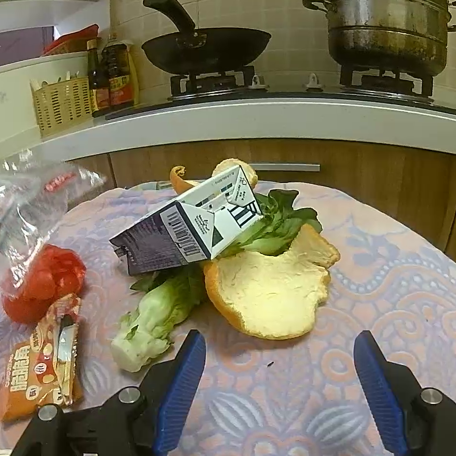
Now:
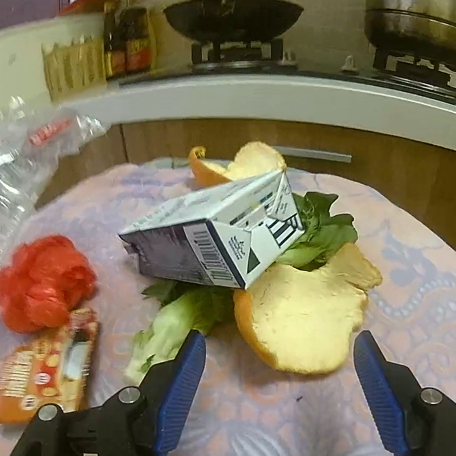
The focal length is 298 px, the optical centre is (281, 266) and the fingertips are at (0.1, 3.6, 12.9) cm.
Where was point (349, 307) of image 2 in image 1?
[313, 284]
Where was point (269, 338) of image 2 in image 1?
[240, 312]
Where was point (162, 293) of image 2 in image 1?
[147, 283]
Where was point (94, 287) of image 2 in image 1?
[89, 289]
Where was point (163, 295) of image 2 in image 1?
[148, 285]
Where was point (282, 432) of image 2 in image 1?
[254, 395]
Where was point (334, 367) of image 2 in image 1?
[301, 334]
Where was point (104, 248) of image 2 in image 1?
[97, 258]
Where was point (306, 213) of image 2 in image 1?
[270, 208]
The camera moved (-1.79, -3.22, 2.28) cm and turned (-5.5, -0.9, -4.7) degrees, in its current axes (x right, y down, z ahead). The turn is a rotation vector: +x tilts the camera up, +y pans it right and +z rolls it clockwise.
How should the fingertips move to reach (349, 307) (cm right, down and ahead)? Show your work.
Match in image 1: (313, 284)
Lens distortion: small
Corrected for the turn = (313, 284) rotated by (5.5, 0.9, 4.7) degrees = (317, 258)
Shift in y = 258 - 307 = -49 px
Pixels from centre = 258 - 266 = -8 px
Depth = (focal length * move down - pixels from centre * move ahead) / shift = (298 * (-3.22) - (-8) * 2.28) / (-49) = (-959.56 - (-18.24)) / (-49) = -941.32 / (-49) = 19.2 cm
Right of the camera = (x - centre x) * depth / focal length = (349 - 281) * 19.2 / 298 = 4.4 cm
Down from the camera = (y - centre y) * depth / focal length = (307 - 266) * 19.2 / 298 = 2.6 cm
Offset = (right, down, depth) - fingertips = (4.4, 2.6, 19.2) - (0.1, 3.6, 12.9) = (4.3, -1.0, 6.3) cm
If I closed now, would that point be between the fingertips? no
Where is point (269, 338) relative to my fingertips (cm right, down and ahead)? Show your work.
Match in image 1: (240, 312)
Lens distortion: small
Corrected for the turn = (240, 312) rotated by (5.5, 0.9, 4.7) degrees = (243, 280)
Shift in y = 280 - 338 = -58 px
Pixels from centre = 280 - 266 = 14 px
Depth = (focal length * move down - pixels from centre * move ahead) / shift = (298 * (-3.22) - 14 * 2.28) / (-58) = (-959.56 - 31.92) / (-58) = -991.48 / (-58) = 17.1 cm
Right of the camera = (x - centre x) * depth / focal length = (269 - 281) * 17.1 / 298 = -0.7 cm
Down from the camera = (y - centre y) * depth / focal length = (338 - 266) * 17.1 / 298 = 4.1 cm
Offset = (right, down, depth) - fingertips = (-0.7, 4.1, 17.1) - (0.1, 3.6, 12.9) = (-0.8, 0.5, 4.2) cm
If I closed now, would that point be between the fingertips? no
